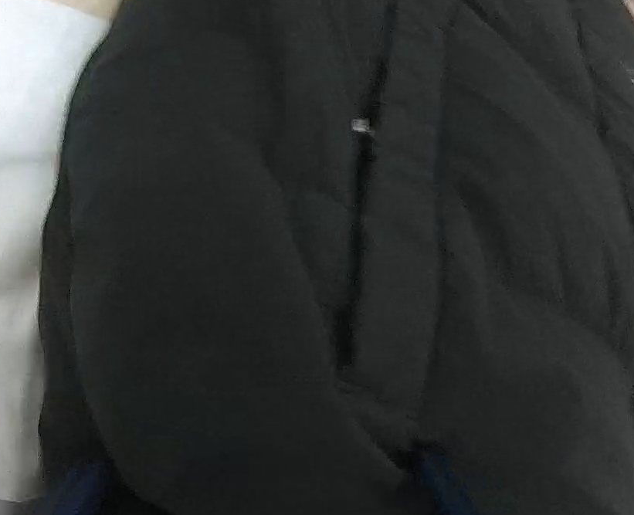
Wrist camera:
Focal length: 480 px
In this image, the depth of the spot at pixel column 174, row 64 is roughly 4 in.
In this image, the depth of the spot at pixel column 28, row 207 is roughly 4 in.
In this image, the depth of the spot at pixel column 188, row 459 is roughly 3 in.
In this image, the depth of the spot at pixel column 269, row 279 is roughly 3 in.
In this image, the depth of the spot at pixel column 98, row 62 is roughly 4 in.
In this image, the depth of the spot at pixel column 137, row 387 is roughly 3 in.
